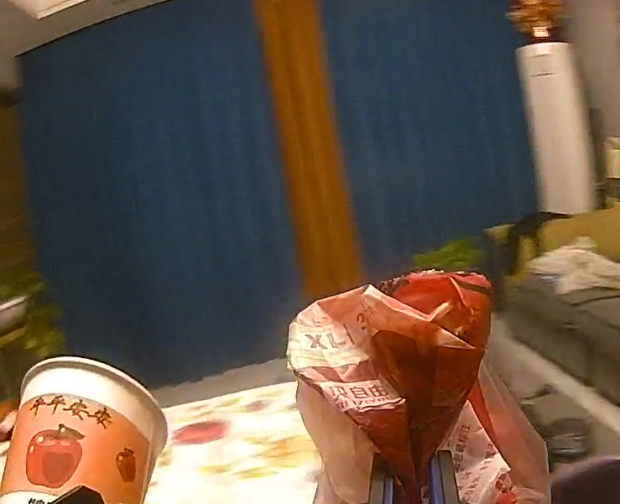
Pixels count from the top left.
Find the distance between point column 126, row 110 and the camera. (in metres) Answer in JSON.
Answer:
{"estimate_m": 3.10}
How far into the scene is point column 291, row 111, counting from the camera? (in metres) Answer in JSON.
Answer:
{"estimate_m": 3.13}
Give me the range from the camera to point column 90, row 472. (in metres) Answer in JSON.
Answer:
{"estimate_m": 0.16}
